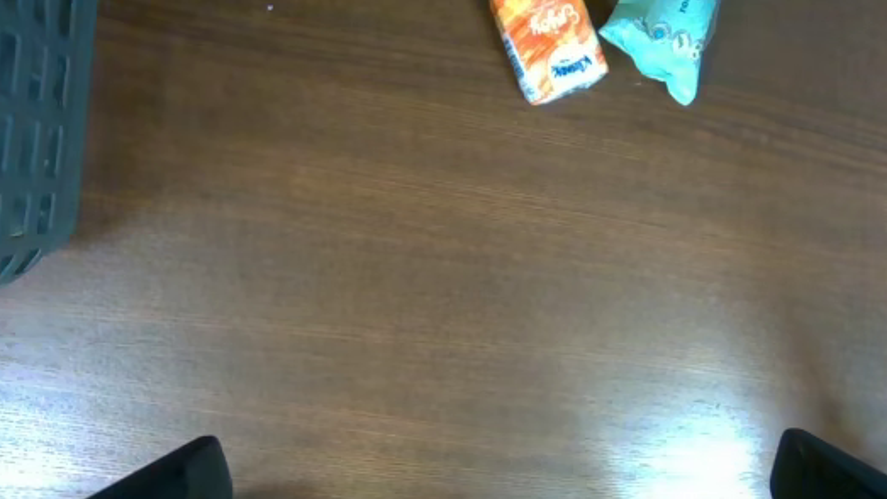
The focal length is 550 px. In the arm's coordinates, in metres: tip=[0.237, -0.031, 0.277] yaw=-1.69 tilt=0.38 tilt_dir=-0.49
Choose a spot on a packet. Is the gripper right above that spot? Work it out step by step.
Packet: pixel (660, 28)
Going straight down, the gripper lands at: (441, 275)
Offset right in the picture ≈ 0.131 m
Offset up in the picture ≈ 0.157 m
Picture right, in the arm's axes = (cos(yaw), sin(yaw)) = (cos(-1.69), sin(-1.69)) = (-0.119, -0.993)
Picture up, in the arm's axes = (-sin(yaw), cos(yaw)) = (0.993, -0.119)
Move = offset right * picture right + offset up * picture up = 0.131 * (-0.119, -0.993) + 0.157 * (0.993, -0.119) = (0.140, -0.149) m
New position = tip + move = (0.237, -0.031) + (0.140, -0.149) = (0.377, -0.180) m
Distance to move = sqrt(0.140^2 + (-0.149)^2) = 0.204 m
Lined up (within 0.02 m)? 0.204 >= 0.02, so no
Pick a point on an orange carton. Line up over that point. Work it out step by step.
Orange carton: pixel (540, 11)
Going straight down, the gripper lands at: (441, 275)
Offset right in the picture ≈ 0.058 m
Offset up in the picture ≈ 0.168 m
Picture right, in the arm's axes = (cos(yaw), sin(yaw)) = (cos(-1.69), sin(-1.69)) = (-0.119, -0.993)
Picture up, in the arm's axes = (-sin(yaw), cos(yaw)) = (0.993, -0.119)
Move = offset right * picture right + offset up * picture up = 0.058 * (-0.119, -0.993) + 0.168 * (0.993, -0.119) = (0.160, -0.078) m
New position = tip + move = (0.237, -0.031) + (0.160, -0.078) = (0.397, -0.109) m
Distance to move = sqrt(0.160^2 + (-0.078)^2) = 0.178 m
Lined up to begin with (within 0.02 m)? 0.178 >= 0.02, so no
